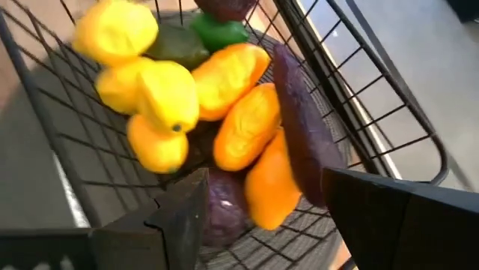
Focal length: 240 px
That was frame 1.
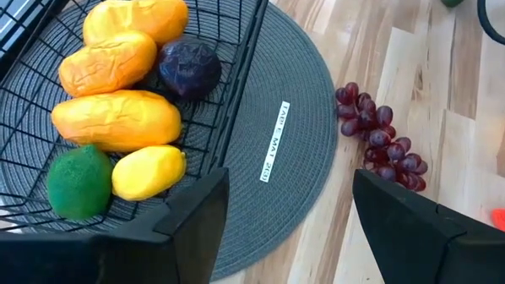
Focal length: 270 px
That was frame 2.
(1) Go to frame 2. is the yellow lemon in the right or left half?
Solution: left
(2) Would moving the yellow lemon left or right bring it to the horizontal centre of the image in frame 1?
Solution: right
